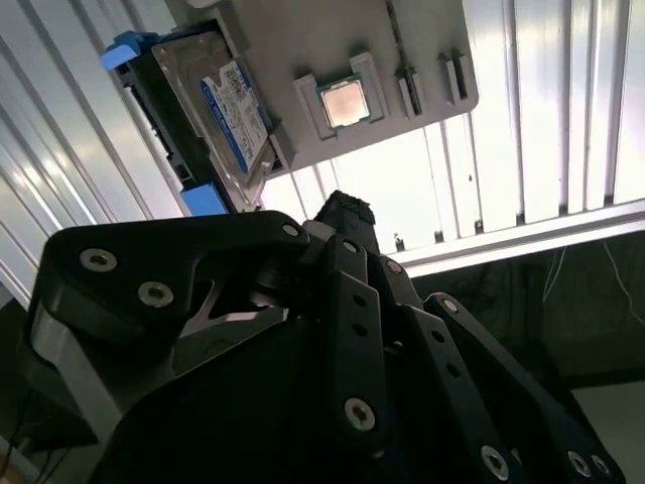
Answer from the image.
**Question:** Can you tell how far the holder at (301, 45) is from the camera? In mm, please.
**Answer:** About 310 mm from the camera.

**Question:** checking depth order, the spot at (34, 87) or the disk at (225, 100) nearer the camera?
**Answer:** The disk at (225, 100) is closer to the camera.

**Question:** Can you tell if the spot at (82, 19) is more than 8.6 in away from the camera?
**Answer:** Yes

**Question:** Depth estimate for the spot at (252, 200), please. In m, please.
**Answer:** About 0.247 m.

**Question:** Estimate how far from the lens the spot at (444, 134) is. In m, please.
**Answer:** 0.350 m, roughly.

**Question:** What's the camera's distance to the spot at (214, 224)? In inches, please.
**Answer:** The depth is 4.0 in.

